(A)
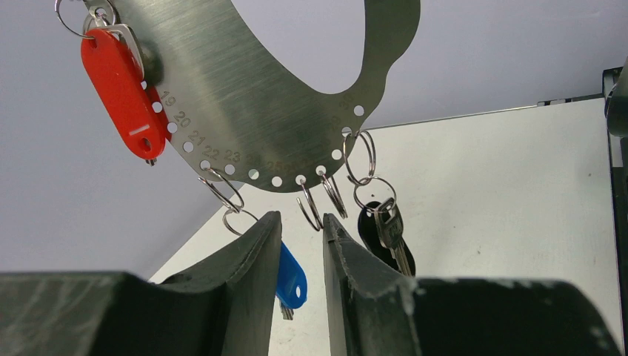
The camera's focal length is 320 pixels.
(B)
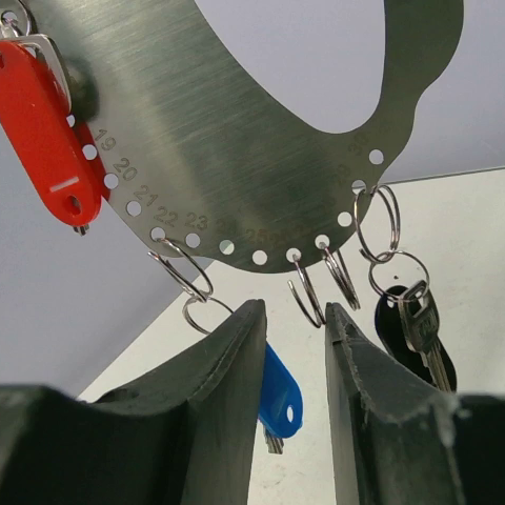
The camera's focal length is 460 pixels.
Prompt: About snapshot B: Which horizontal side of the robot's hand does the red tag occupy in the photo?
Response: left

